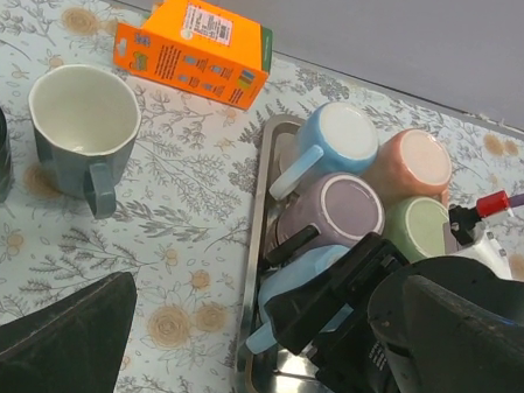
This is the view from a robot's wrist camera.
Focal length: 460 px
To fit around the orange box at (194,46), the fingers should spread 9.5 cm.
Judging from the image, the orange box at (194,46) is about 15.3 cm long.
